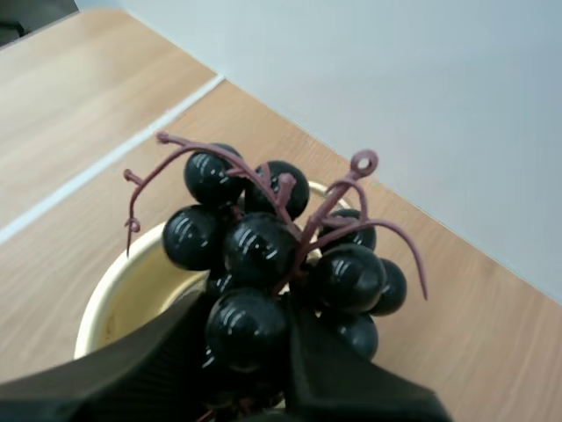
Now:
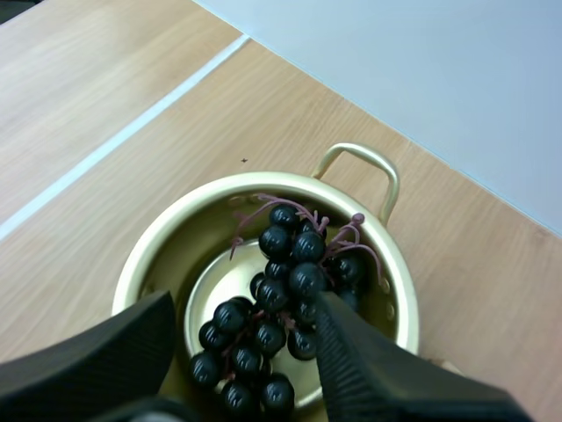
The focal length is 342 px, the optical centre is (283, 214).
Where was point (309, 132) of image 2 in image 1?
hidden
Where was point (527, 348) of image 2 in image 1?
[478, 373]
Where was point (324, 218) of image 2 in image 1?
moved
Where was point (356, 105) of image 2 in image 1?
[322, 143]
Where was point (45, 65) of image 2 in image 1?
[22, 98]
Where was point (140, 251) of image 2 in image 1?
[107, 282]
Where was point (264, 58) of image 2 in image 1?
[237, 97]
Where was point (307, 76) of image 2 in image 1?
[277, 114]
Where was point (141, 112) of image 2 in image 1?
[117, 145]
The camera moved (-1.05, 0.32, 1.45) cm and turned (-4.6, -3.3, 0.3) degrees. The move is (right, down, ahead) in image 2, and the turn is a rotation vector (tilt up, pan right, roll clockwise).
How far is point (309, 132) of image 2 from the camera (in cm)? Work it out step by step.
Same point in image 1: hidden, so can't triangulate
Depth by eye ≈ 31.6 cm
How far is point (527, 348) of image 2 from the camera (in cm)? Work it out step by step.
Same point in image 1: (478, 373)
Lens distortion: small
With the camera's turn undone = (478, 373) rotated by (4.6, 3.3, -0.3) degrees = (499, 345)
Parallax in x = 499 - 527 = -28 px
Pixels from centre = 499 - 283 = 216 px
Depth = (focal length * move right - pixels from centre * move ahead) / parallax = (342 * (-1.05) - 216 * 1.45) / (-28) = (-359.1 - 313.2) / (-28) = -672.3 / (-28) = 24.0 cm
